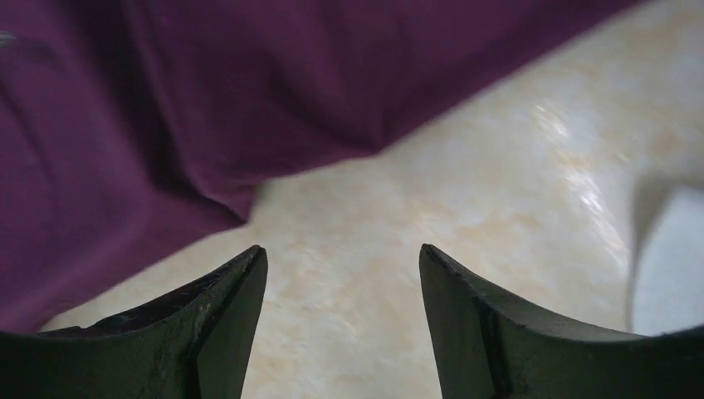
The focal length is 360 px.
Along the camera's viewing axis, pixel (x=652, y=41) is 7.5 inches out.
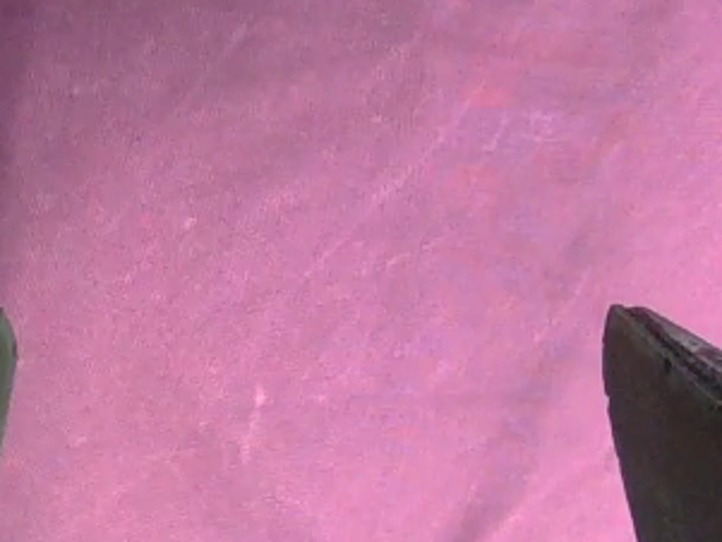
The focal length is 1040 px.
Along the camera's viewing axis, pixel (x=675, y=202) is 9.9 inches out.
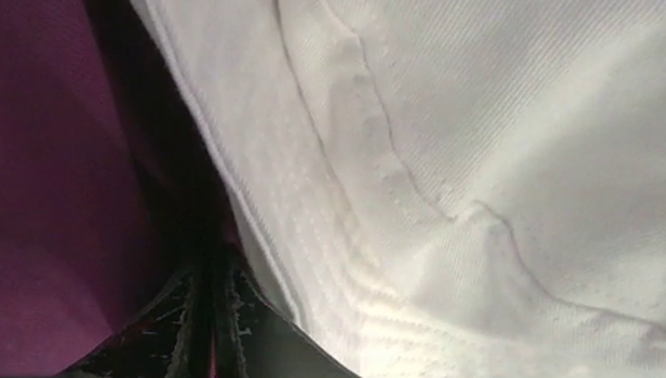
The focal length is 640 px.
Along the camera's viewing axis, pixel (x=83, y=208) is 5.2 inches out.
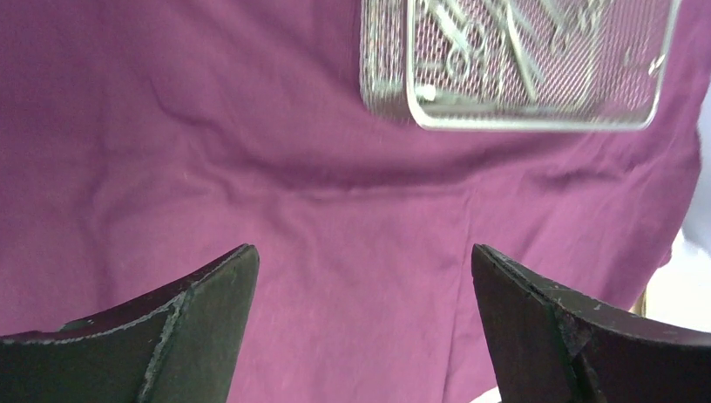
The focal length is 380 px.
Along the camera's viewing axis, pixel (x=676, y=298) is 26.8 inches out.
